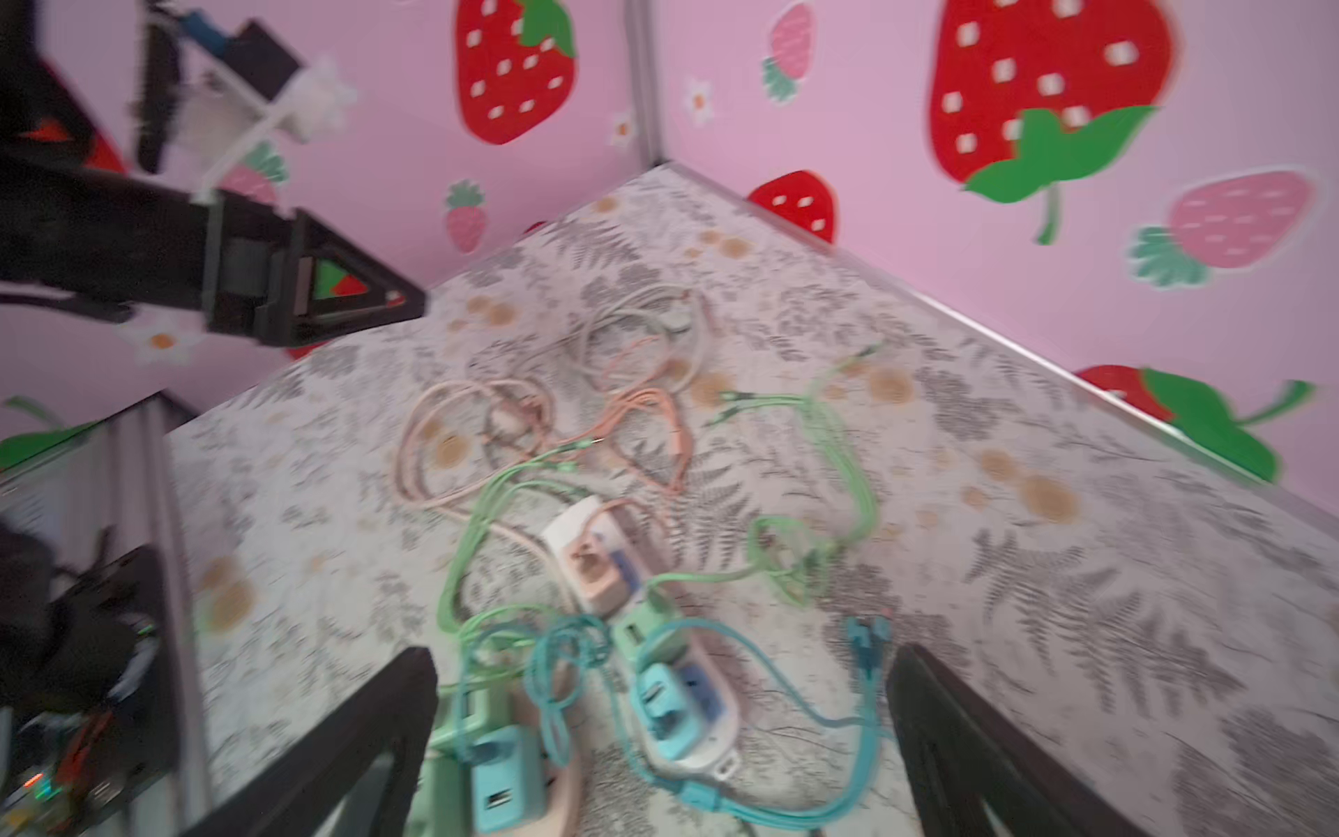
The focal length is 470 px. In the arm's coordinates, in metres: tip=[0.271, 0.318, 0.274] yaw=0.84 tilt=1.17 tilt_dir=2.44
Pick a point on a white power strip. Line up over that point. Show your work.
White power strip: pixel (713, 759)
Going straight down, the gripper lands at: (688, 778)
Gap right in the image ≈ 0.016 m
Gap up in the image ≈ 0.008 m
Image right, in the arm's axes = (cos(yaw), sin(yaw)) = (cos(0.84), sin(0.84)) = (0.667, 0.745)
Image up, in the arm's axes = (-sin(yaw), cos(yaw)) = (-0.745, 0.667)
Move = gap right * image right + gap up * image up = 0.016 * (0.667, 0.745) + 0.008 * (-0.745, 0.667) = (0.005, 0.017) m
Target = tip + move = (0.271, 0.318) + (0.005, 0.017) = (0.276, 0.335) m
Length of the move = sqrt(0.005^2 + 0.017^2) = 0.018 m
Lined up to begin with (within 0.02 m)? 0.018 < 0.02, so yes
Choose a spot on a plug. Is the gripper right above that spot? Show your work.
Plug: pixel (509, 789)
Going straight down, the gripper lands at: (688, 778)
Gap right in the image ≈ -0.093 m
Gap up in the image ≈ -0.007 m
Image right, in the arm's axes = (cos(yaw), sin(yaw)) = (cos(0.84), sin(0.84)) = (0.667, 0.745)
Image up, in the arm's axes = (-sin(yaw), cos(yaw)) = (-0.745, 0.667)
Move = gap right * image right + gap up * image up = -0.093 * (0.667, 0.745) + (-0.007) * (-0.745, 0.667) = (-0.057, -0.074) m
Target = tip + move = (0.271, 0.318) + (-0.057, -0.074) = (0.214, 0.244) m
Length of the move = sqrt((-0.057)^2 + (-0.074)^2) = 0.093 m
Lined up (within 0.02 m)? 0.093 >= 0.02, so no
